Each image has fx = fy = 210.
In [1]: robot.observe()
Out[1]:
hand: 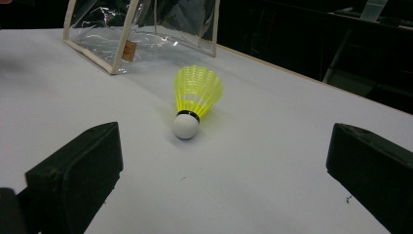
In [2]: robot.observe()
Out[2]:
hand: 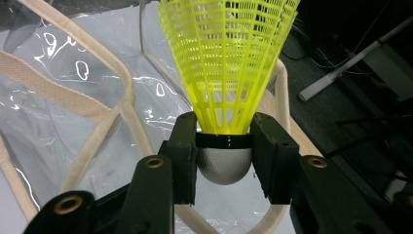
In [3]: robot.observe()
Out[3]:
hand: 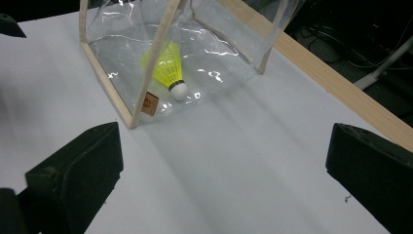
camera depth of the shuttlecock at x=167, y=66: 30.4 cm
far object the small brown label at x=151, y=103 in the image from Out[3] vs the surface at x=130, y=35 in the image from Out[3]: the surface at x=130, y=35 in the image from Out[3]
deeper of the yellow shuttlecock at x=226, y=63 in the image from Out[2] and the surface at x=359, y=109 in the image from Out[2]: the surface at x=359, y=109 in the image from Out[2]
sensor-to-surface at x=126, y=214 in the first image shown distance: 14.9 cm
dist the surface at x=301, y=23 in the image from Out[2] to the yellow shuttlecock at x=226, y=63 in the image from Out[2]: 185.3 cm
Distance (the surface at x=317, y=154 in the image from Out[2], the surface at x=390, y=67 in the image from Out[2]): 114.8 cm
